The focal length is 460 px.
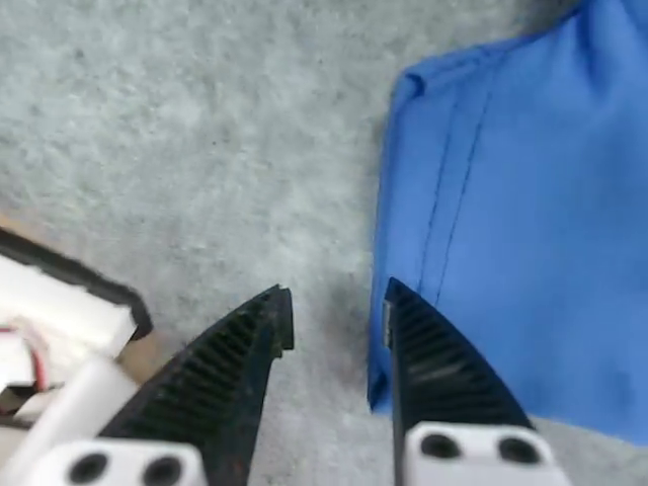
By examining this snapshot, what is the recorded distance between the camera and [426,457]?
2.90 inches

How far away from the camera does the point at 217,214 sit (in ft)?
0.447

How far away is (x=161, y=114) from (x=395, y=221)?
7.0 centimetres

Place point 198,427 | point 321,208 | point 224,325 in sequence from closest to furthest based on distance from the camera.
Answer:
1. point 198,427
2. point 224,325
3. point 321,208

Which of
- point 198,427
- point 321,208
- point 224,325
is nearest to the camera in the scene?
point 198,427

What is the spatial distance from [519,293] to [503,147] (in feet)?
0.153

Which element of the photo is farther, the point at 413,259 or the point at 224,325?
the point at 413,259

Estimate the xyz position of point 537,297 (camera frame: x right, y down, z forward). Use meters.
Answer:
(0.066, 0.018, 0.139)

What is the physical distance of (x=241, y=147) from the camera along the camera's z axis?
0.412ft

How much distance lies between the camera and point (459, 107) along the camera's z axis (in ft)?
0.375

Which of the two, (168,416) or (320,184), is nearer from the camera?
(168,416)

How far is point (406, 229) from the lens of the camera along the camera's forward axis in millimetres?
132

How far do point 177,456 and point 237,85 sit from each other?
86 millimetres

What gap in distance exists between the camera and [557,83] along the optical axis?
0.109m

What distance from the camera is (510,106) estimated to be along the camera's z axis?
0.372ft

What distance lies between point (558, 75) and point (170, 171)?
0.337ft

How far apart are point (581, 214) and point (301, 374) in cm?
10.4

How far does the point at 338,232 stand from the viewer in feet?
0.446

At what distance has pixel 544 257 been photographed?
0.133 m

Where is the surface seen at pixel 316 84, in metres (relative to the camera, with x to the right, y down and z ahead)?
(-0.001, -0.039, 0.116)

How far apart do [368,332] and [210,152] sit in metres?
0.077

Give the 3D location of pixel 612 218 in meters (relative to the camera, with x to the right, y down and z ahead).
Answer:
(0.080, -0.005, 0.125)

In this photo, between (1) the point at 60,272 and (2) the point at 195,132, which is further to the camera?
(1) the point at 60,272
